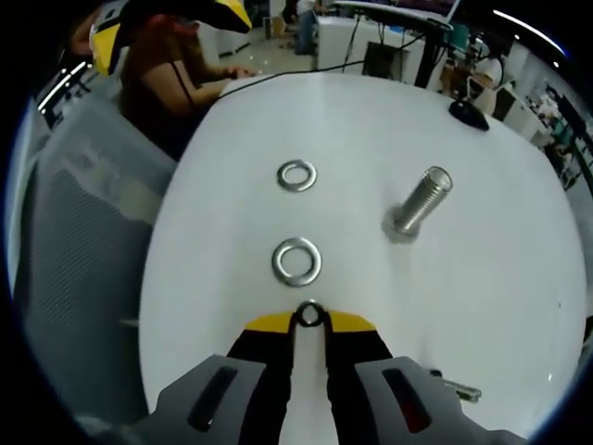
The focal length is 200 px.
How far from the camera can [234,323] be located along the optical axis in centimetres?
12.1

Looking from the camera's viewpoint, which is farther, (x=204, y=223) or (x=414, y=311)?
(x=204, y=223)

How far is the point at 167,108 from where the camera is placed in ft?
1.136

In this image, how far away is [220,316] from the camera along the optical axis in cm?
12.3

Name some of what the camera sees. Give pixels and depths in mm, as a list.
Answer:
- small washer (310,315): 122 mm
- large bolt (418,202): 106 mm

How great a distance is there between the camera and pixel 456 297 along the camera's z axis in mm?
118

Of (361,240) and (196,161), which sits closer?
(361,240)

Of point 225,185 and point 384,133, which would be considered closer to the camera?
point 225,185

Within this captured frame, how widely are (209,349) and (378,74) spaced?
2552mm

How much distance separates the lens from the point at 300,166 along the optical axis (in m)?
0.179

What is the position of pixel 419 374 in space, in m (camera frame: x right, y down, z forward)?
(0.040, 0.051, 0.044)

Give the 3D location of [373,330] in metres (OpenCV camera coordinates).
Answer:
(0.033, 0.049, 0.079)

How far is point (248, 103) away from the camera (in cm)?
24.3

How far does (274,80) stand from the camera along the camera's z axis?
0.915 ft

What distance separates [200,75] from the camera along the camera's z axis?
1.884 ft

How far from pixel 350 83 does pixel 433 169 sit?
275 millimetres

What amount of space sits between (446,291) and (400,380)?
0.367ft

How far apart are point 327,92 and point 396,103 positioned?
0.109 metres
